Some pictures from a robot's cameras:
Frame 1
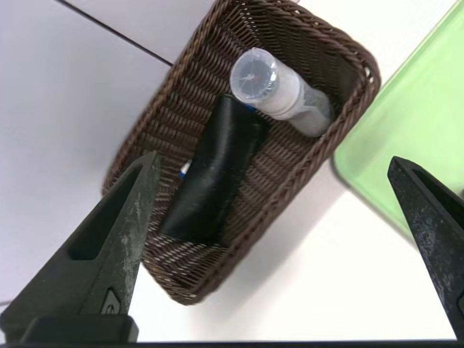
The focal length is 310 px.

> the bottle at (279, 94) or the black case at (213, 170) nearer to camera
the bottle
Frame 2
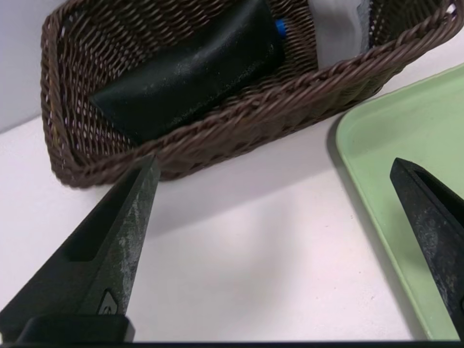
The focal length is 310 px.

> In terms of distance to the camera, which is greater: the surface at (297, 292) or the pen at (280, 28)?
the pen at (280, 28)
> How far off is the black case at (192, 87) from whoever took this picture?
0.276 m
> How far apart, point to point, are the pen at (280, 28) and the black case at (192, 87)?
0.114 m
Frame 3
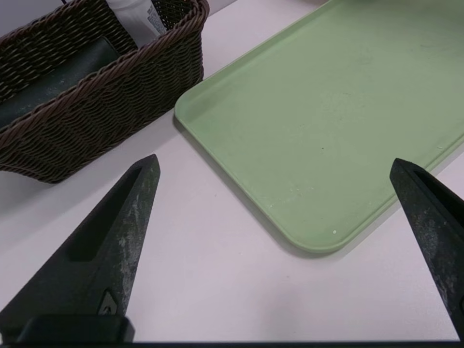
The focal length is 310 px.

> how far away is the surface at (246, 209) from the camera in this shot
0.289 m
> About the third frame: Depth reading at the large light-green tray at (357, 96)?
0.329 m
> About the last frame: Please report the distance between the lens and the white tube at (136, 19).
0.324 m
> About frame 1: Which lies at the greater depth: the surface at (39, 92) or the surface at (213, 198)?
the surface at (213, 198)
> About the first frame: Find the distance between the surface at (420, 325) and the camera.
0.282 m
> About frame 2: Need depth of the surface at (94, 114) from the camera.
0.283 m
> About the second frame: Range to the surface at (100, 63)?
0.318 m
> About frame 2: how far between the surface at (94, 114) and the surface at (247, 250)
0.180 m
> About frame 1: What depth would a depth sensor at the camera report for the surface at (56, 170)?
0.357 m
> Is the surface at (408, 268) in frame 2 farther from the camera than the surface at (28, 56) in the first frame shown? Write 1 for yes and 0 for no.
0
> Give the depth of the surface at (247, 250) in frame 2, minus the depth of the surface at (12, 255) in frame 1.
-0.144 m
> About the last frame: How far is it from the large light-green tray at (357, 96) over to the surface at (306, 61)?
0.091 m
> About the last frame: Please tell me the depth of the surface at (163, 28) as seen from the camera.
0.355 m
